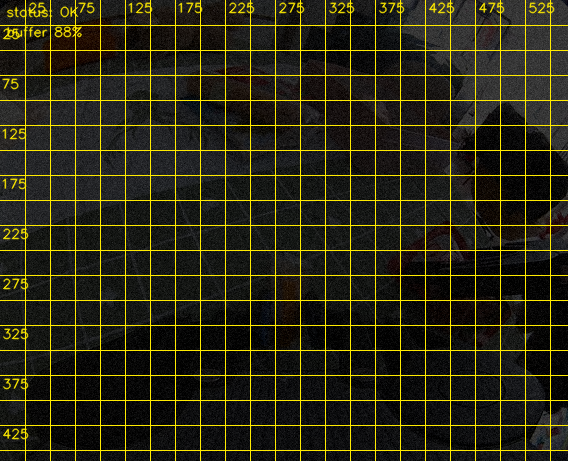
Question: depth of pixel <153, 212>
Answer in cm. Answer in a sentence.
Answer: Its depth is about 18.7 cm.

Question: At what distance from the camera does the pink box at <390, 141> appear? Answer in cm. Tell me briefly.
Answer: About 26.8 cm.

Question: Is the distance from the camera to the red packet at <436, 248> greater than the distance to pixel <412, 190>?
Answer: no

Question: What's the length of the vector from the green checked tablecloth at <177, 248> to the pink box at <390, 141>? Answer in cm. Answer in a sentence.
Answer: It's about 24.3 cm.

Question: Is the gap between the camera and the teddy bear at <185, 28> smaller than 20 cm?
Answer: no

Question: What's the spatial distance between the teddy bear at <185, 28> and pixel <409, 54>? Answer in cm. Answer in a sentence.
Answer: It comes to 200.1 cm.

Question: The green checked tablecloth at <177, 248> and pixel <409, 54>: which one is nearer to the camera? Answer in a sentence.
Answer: That would be the green checked tablecloth at <177, 248>.

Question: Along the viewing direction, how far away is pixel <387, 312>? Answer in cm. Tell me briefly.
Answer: Around 19.5 cm.

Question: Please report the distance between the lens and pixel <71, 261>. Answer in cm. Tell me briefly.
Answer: Somewhere near 14.2 cm.

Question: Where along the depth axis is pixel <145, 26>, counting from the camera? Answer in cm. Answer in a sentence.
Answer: That's 30.0 cm.

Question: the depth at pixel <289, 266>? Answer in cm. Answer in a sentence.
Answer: It's 14.2 cm away.

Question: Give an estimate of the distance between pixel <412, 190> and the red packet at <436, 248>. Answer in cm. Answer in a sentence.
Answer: It comes to 13.9 cm.

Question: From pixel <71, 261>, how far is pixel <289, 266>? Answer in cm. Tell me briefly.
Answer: Close to 15.2 cm.

